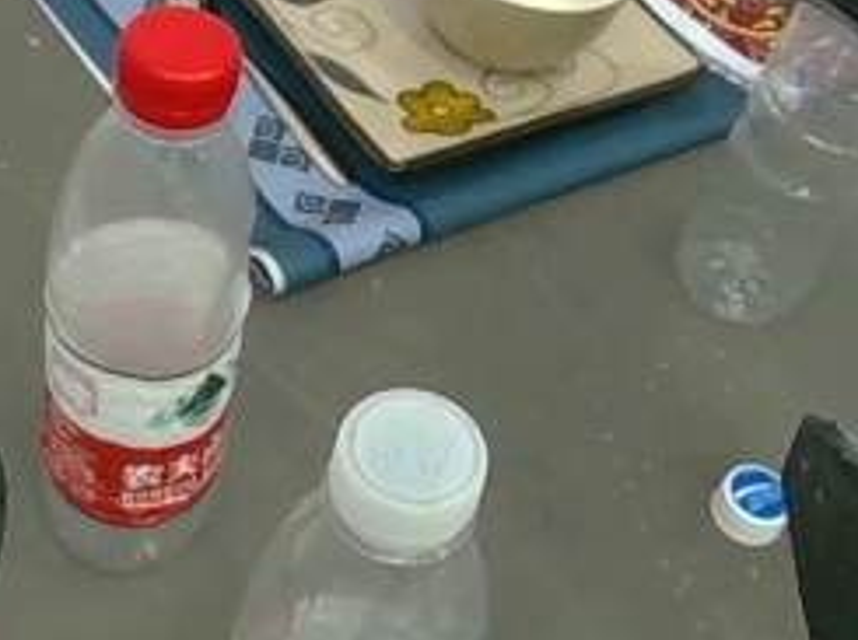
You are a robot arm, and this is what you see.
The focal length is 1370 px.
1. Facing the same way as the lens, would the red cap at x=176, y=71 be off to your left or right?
left
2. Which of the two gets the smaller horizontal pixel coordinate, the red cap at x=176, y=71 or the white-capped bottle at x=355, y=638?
the red cap
